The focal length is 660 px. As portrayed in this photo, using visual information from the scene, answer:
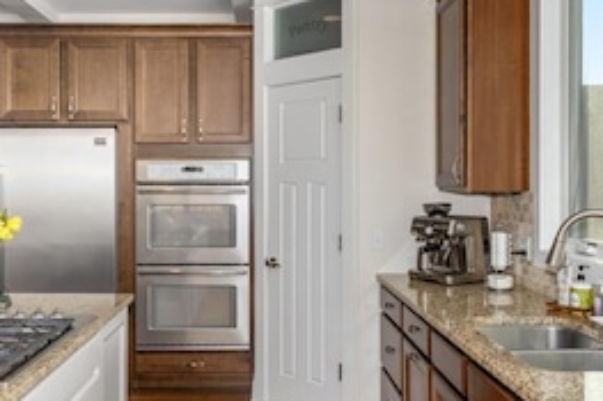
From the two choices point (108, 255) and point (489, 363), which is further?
point (108, 255)

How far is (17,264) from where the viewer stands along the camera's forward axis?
4.25m

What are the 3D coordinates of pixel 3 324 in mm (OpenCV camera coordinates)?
(-1048, 431, 2245)

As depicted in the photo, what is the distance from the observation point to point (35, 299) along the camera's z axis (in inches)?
112

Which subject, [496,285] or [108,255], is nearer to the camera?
[496,285]

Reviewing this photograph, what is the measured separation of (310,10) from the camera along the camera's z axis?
13.0ft

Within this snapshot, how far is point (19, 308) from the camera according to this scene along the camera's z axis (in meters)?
2.62

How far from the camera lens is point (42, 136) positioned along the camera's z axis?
427 cm

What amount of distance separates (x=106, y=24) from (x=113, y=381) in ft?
8.68

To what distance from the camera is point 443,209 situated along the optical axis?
3435 mm

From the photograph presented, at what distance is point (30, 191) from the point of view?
4253 mm

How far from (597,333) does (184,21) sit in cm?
357

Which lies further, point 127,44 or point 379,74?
point 127,44

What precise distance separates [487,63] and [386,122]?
2.26 feet

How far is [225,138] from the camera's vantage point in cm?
437

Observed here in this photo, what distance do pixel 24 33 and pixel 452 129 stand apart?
9.54 feet

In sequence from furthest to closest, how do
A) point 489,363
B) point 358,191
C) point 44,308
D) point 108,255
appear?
1. point 108,255
2. point 358,191
3. point 44,308
4. point 489,363

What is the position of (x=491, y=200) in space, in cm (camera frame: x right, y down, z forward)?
(103, -1, 369)

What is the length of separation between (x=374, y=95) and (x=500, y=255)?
1.10 metres

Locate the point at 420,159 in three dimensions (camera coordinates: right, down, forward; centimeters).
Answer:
(64, -23, 369)

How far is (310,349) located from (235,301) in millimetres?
672

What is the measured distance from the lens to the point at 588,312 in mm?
2501

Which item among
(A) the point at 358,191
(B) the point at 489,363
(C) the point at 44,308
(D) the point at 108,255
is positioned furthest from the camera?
(D) the point at 108,255
